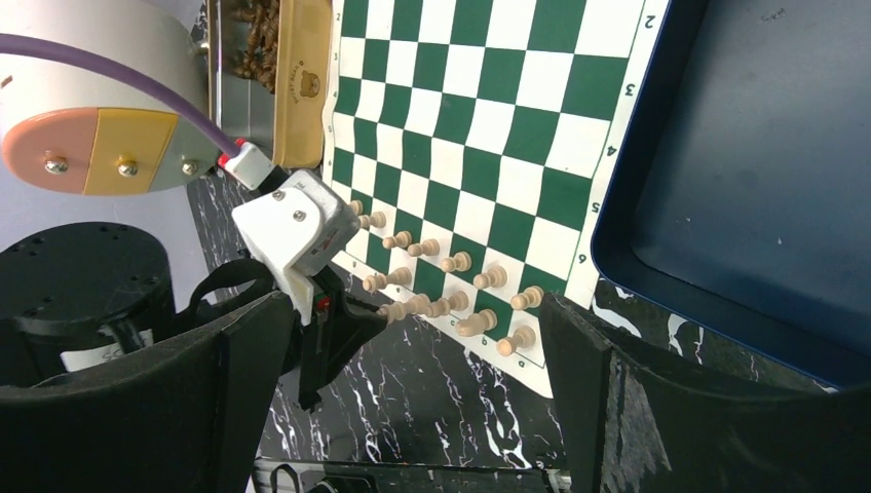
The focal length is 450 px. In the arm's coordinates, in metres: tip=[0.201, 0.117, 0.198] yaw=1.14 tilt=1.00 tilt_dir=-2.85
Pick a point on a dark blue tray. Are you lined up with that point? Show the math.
Dark blue tray: at (733, 235)
Where the gripper would land if lowered straight down: (599, 249)
Error right in the image ~ 0.054 m
Error up in the image ~ 0.008 m
Image right, in the arm's axes = (cos(yaw), sin(yaw)) = (cos(1.14), sin(1.14)) = (0.418, 0.909)
Image up, in the arm's axes = (-sin(yaw), cos(yaw)) = (-0.909, 0.418)
Move = error right * image right + error up * image up = 0.054 * (0.418, 0.909) + 0.008 * (-0.909, 0.418) = (0.015, 0.052) m
New position = tip + move = (0.201, 0.117) + (0.015, 0.052) = (0.216, 0.169) m
Length of the move = sqrt(0.015**2 + 0.052**2) = 0.054 m
Lined up (within 0.02 m)? 0.054 >= 0.02, so no
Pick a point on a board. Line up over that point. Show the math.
Board: at (482, 87)
Where the gripper would land if lowered straight down: (599, 249)
Error right in the image ~ -0.120 m
Error up in the image ~ 0.103 m
Image right, in the arm's axes = (cos(yaw), sin(yaw)) = (cos(1.14), sin(1.14)) = (0.418, 0.909)
Image up, in the arm's axes = (-sin(yaw), cos(yaw)) = (-0.909, 0.418)
Move = error right * image right + error up * image up = -0.120 * (0.418, 0.909) + 0.103 * (-0.909, 0.418) = (-0.144, -0.066) m
New position = tip + move = (0.201, 0.117) + (-0.144, -0.066) = (0.057, 0.051) m
Length of the move = sqrt((-0.144)**2 + (-0.066)**2) = 0.158 m
Lined up to begin with (within 0.02 m)? 0.158 >= 0.02, so no
